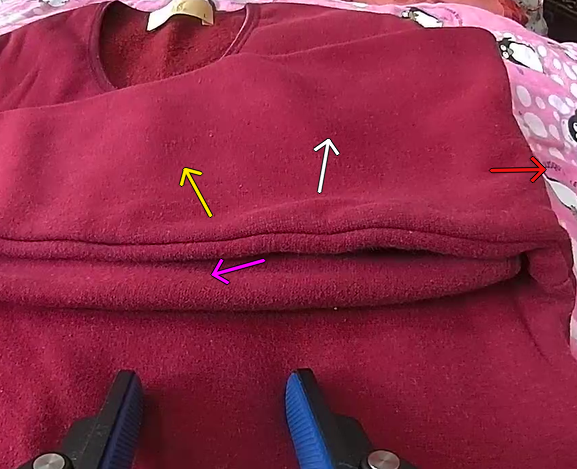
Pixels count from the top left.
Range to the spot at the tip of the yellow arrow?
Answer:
17.0 cm
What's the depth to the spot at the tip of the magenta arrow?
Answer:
13.7 cm
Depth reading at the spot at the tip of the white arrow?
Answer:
17.7 cm
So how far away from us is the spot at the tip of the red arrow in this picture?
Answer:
21.5 cm
